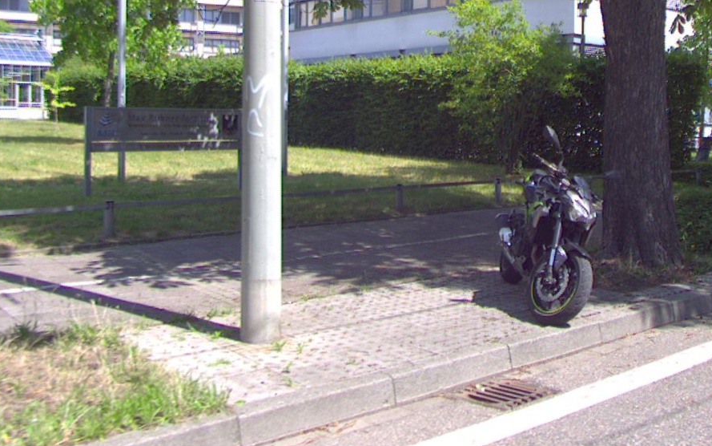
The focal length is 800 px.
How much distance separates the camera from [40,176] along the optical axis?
16778 millimetres

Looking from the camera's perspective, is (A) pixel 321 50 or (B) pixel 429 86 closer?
(B) pixel 429 86

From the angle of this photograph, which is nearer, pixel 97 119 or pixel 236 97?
pixel 97 119

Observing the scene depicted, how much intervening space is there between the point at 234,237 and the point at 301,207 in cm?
195

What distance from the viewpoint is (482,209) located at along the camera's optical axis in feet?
40.5

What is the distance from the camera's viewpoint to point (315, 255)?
8.81m

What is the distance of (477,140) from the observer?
848 inches

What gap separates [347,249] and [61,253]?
120 inches

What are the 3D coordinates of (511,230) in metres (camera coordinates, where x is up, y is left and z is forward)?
(-0.06, -1.39, 7.06)

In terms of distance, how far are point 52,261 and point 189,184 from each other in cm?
701

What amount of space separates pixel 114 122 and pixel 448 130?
11.8 metres

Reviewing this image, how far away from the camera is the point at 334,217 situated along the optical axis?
431 inches

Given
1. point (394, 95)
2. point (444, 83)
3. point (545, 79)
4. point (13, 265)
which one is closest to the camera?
point (13, 265)

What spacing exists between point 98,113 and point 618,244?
26.4ft

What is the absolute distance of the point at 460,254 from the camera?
8876 millimetres

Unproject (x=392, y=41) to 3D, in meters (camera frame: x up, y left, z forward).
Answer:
(7.43, -1.53, 33.27)

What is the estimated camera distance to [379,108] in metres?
24.8

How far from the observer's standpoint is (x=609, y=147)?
7.89m

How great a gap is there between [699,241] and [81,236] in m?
6.99

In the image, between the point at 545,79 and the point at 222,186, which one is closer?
the point at 222,186

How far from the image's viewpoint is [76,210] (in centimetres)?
1069

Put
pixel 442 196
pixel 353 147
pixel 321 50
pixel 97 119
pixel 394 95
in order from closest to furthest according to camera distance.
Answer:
pixel 97 119 → pixel 442 196 → pixel 394 95 → pixel 353 147 → pixel 321 50

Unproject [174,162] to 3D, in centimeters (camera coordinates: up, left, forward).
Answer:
(149, 455, 2032)
